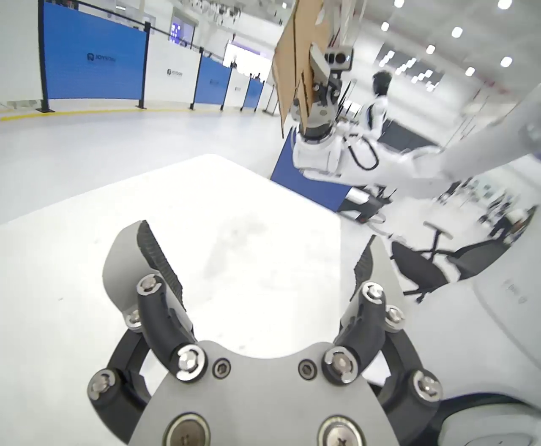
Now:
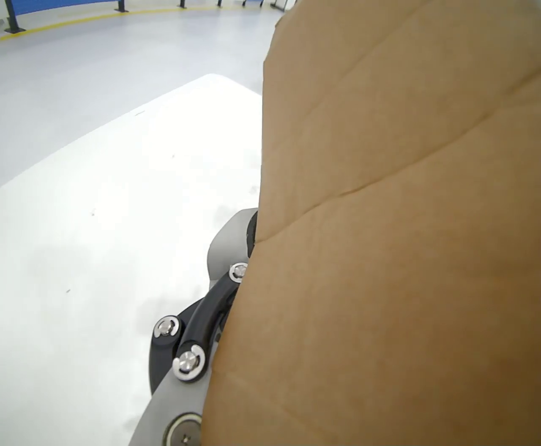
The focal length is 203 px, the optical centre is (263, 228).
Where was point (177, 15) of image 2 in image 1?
[187, 114]
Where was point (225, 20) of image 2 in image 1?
[225, 120]
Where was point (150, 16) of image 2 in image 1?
[164, 113]
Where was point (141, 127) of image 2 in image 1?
[148, 184]
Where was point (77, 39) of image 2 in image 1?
[100, 123]
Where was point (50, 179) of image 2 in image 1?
[66, 213]
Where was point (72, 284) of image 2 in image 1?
[65, 293]
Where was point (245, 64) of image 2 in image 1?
[240, 152]
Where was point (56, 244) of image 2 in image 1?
[59, 261]
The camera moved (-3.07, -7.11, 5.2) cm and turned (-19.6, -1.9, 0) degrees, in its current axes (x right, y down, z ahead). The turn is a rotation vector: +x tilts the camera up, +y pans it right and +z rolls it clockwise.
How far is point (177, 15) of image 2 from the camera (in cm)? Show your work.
In image 1: (187, 114)
Lens distortion: too large to triangulate
Depth by eye ~ 276.8 cm
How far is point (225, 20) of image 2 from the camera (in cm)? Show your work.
In image 1: (225, 120)
Lens distortion: too large to triangulate
Depth by eye ~ 333.8 cm
